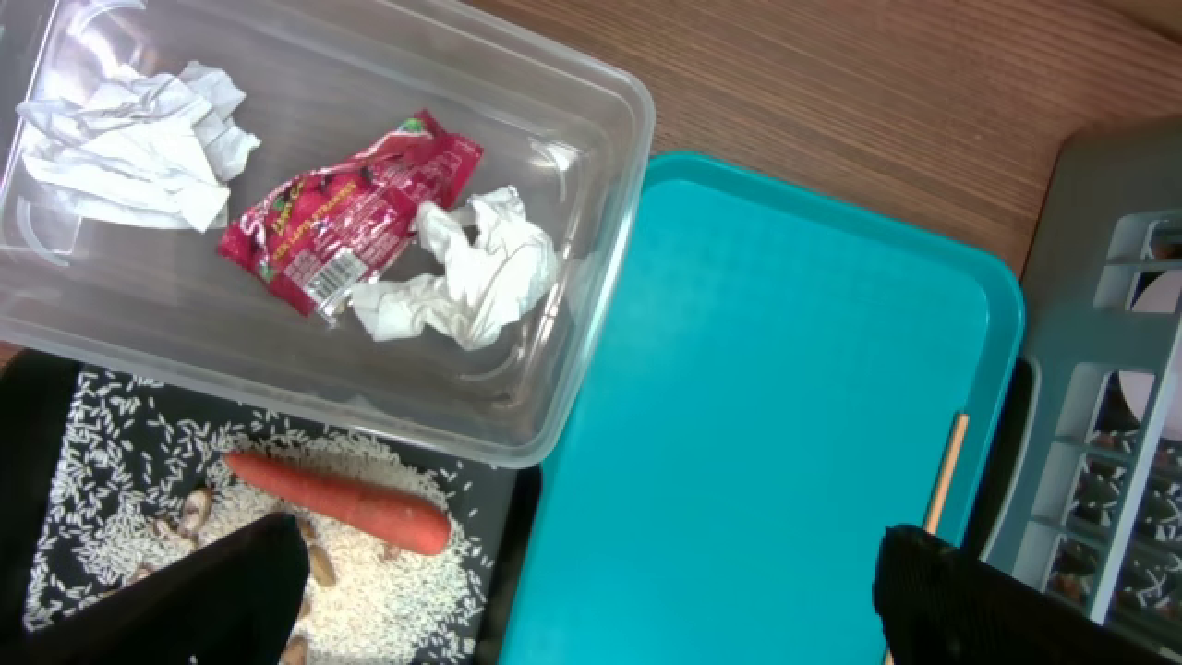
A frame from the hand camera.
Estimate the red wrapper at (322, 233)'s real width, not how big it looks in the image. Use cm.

Roughly 5.8 cm.

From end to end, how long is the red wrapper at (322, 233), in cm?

12.2 cm end to end.

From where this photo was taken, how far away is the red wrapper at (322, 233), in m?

About 0.322 m from the camera.

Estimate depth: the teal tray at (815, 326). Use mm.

It's about 401 mm away.

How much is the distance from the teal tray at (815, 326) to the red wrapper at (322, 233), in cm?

Around 30.9 cm.

